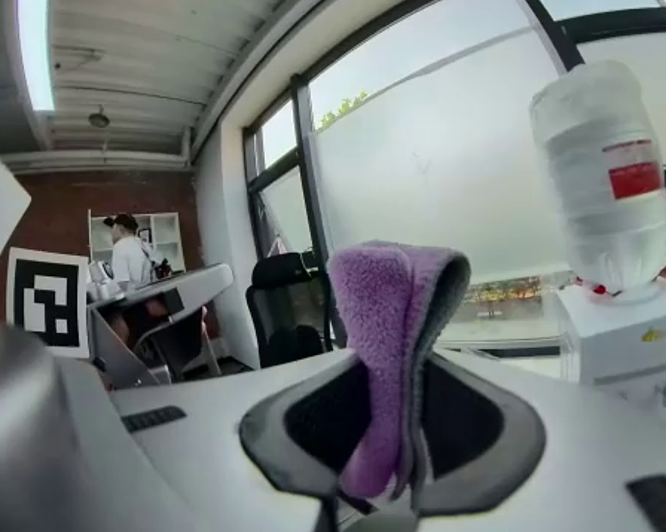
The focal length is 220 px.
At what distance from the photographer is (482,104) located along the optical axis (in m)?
0.713

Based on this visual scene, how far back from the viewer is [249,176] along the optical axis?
218.4cm

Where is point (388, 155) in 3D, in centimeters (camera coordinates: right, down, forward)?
(29.4, -62.8, 114.1)

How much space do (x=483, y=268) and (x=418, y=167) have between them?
62.1cm

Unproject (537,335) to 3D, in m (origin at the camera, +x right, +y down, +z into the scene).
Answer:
(0.954, 0.376, 0.780)

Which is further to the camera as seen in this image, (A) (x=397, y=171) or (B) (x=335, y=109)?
(B) (x=335, y=109)

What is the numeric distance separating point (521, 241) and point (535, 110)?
693 mm

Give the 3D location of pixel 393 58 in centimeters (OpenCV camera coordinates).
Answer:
(28.7, -125.0, 98.7)

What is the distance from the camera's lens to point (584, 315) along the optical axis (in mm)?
259

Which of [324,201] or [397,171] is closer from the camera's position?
[397,171]

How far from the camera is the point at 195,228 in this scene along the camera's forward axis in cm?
283.6

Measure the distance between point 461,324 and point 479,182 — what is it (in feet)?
2.491

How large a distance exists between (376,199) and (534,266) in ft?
3.006

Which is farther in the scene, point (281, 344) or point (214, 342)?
point (214, 342)

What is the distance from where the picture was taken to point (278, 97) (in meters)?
1.745

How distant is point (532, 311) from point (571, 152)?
2.895 feet

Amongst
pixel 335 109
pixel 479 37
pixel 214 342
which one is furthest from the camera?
pixel 214 342

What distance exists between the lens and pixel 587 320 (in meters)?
0.245

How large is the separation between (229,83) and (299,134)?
883mm

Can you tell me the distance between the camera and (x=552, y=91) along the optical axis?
198mm

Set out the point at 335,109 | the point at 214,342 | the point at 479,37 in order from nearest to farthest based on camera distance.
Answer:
the point at 479,37 < the point at 335,109 < the point at 214,342

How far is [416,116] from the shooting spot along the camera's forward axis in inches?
37.98

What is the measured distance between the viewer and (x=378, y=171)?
1.213m
